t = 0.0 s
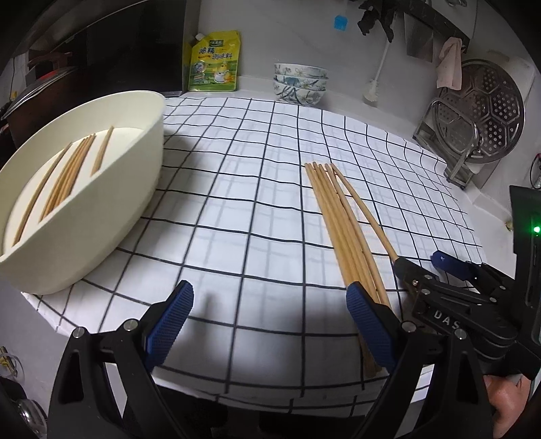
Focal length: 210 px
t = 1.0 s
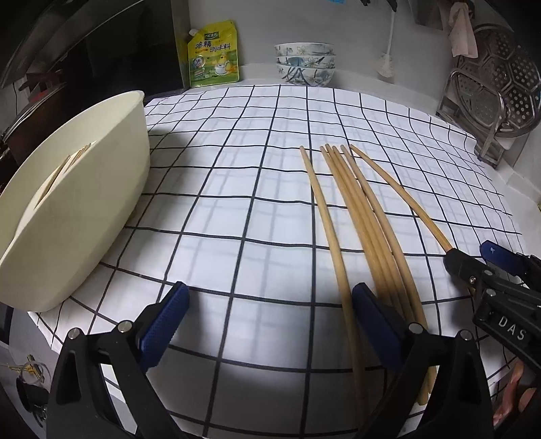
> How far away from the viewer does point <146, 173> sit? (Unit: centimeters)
approximately 16.2 cm
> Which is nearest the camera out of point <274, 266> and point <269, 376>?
point <269, 376>
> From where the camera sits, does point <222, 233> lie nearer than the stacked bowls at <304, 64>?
yes
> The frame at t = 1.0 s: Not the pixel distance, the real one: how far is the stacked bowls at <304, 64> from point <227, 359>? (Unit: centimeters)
approximately 40.7 cm
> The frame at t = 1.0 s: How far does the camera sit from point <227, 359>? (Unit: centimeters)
approximately 9.1 cm
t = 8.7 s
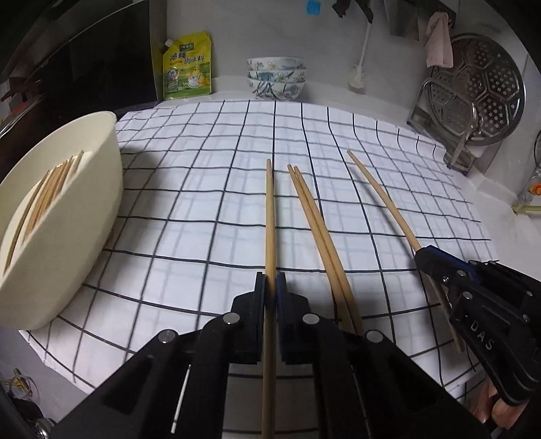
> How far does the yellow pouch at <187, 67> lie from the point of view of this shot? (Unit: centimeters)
approximately 35.6 cm
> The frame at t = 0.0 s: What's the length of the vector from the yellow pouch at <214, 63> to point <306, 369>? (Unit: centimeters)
approximately 59.5 cm
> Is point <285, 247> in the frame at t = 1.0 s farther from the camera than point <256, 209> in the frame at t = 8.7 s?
no
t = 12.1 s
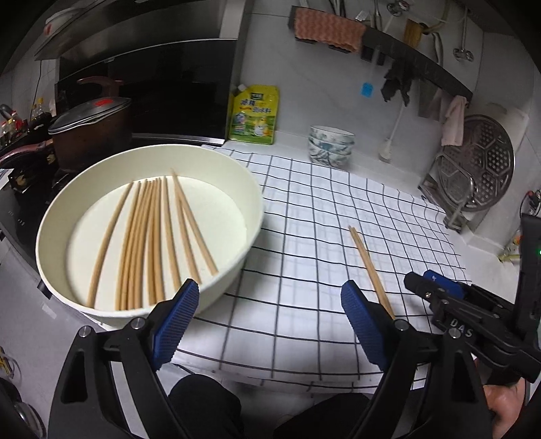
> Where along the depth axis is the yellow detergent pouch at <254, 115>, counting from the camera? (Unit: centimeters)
approximately 52.2 cm
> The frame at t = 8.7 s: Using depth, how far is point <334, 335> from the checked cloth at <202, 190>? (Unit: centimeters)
approximately 17.7 cm
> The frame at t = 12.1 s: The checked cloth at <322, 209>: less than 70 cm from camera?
yes
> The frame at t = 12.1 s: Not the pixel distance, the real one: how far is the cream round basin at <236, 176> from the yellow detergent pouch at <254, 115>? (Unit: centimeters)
approximately 34.2 cm
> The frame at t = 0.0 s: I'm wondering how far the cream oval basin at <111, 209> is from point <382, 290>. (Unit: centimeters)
approximately 21.7 cm
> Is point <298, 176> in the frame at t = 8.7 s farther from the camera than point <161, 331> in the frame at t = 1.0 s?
yes
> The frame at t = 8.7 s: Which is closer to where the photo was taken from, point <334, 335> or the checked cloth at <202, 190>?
point <334, 335>
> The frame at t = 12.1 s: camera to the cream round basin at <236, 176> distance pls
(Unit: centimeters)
approximately 28.1 cm
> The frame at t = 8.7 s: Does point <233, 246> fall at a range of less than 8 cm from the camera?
no
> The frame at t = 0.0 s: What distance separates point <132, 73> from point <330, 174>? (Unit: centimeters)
approximately 55.9 cm
